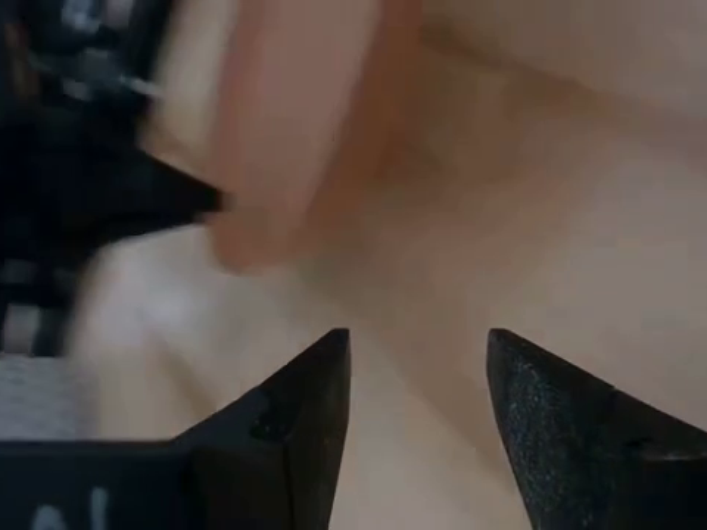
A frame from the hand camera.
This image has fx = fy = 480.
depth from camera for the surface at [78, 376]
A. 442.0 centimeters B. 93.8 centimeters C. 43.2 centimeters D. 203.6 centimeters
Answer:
C.
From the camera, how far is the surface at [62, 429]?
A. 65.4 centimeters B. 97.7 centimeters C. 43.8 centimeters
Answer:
C.
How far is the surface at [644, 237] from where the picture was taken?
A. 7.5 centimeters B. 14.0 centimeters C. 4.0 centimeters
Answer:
B.
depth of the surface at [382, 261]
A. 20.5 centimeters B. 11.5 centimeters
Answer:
A.
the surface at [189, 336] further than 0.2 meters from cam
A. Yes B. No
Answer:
A.
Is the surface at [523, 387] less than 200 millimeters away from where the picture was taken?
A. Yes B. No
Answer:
A.
